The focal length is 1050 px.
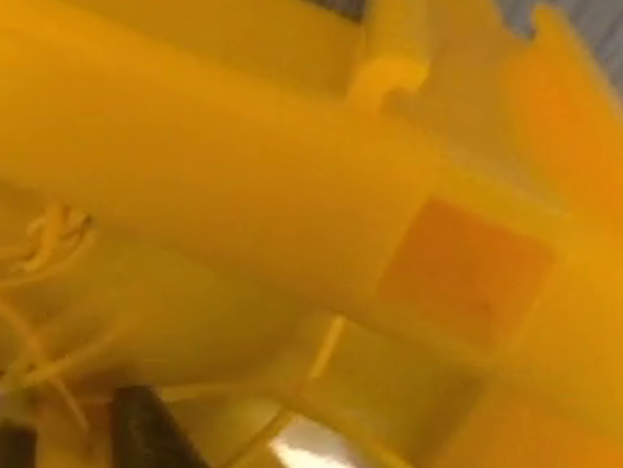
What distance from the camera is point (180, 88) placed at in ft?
0.176

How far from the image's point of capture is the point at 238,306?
142 millimetres

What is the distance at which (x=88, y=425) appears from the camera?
0.492 ft

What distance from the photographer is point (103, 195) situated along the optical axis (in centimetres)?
5.6

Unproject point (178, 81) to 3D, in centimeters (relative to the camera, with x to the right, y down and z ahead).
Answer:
(-0.7, -0.8, 5.4)

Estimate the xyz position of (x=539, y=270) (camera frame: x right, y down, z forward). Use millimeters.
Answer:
(11, 2, 58)

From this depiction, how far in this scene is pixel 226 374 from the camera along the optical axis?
5.77 inches

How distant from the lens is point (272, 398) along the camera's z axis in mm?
148

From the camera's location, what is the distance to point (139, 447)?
111 mm

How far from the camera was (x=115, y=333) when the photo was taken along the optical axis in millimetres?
145

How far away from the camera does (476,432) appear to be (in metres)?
0.141

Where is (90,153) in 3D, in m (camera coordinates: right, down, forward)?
(-0.012, -0.004, 0.055)
